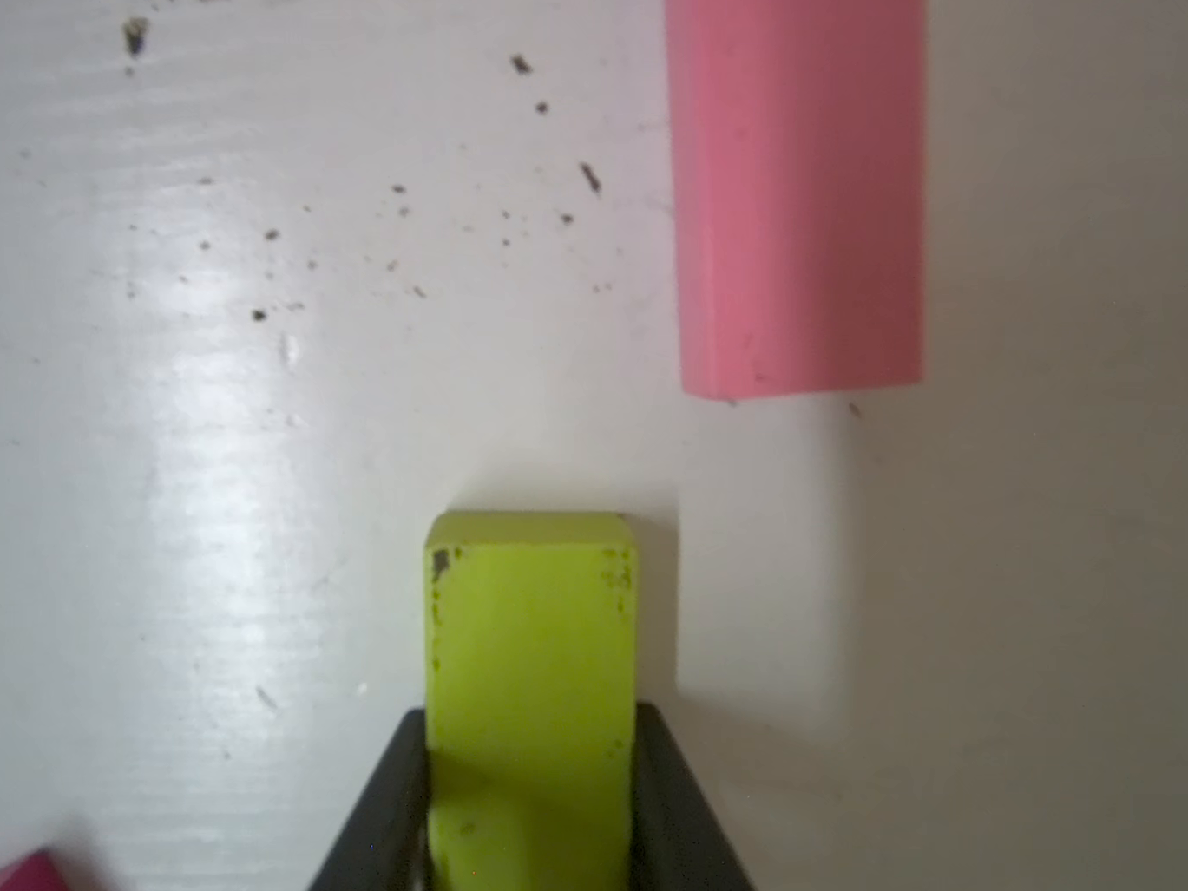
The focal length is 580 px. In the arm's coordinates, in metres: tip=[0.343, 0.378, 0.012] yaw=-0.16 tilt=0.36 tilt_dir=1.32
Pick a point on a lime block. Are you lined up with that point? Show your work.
Lime block: pixel (530, 626)
Going straight down, the gripper lands at: (517, 750)
Error right in the picture ≈ 0.001 m
Error up in the picture ≈ 0.025 m
Picture right, in the arm's axes = (cos(yaw), sin(yaw)) = (cos(-0.16), sin(-0.16)) = (0.987, -0.159)
Picture up, in the arm's axes = (-sin(yaw), cos(yaw)) = (0.159, 0.987)
Move = error right × picture right + error up × picture up = 0.001 × (0.987, -0.159) + 0.025 × (0.159, 0.987) = (0.005, 0.025) m
Target = tip + move = (0.343, 0.378) + (0.005, 0.025) = (0.348, 0.403) m
Distance to move = √(0.005² + 0.025²) = 0.025 m
Lined up (within 0.02 m)? 0.025 ≥ 0.02, so no
